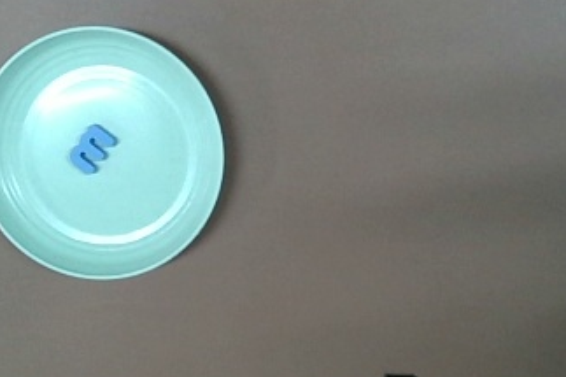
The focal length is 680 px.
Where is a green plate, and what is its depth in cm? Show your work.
Position in the image: (160, 206)
Opposite edges: (13, 56), (182, 250)
Size in the image = sqrt((182 - 13)^2 + (250 - 56)^2) = 257 px
Actual size: about 20.0 cm
Depth = focal length * actual size / size in the image = 680 * 20.0 / 257 = 52.9 cm
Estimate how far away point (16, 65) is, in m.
0.53
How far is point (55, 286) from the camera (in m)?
0.57
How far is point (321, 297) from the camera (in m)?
0.56
